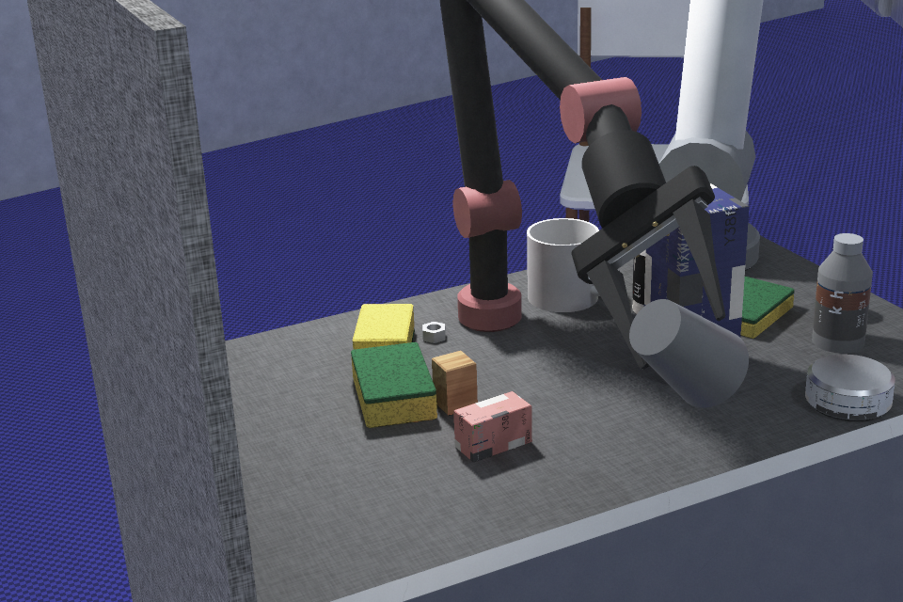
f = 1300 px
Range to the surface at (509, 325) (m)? 1.49 m.
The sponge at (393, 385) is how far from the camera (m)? 1.31 m.
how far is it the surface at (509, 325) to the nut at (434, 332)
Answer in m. 0.09 m.
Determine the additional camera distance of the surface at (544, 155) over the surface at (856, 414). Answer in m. 3.46 m.
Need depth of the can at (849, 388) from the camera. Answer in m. 1.27 m.
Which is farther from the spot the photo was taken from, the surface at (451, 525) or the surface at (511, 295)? The surface at (511, 295).
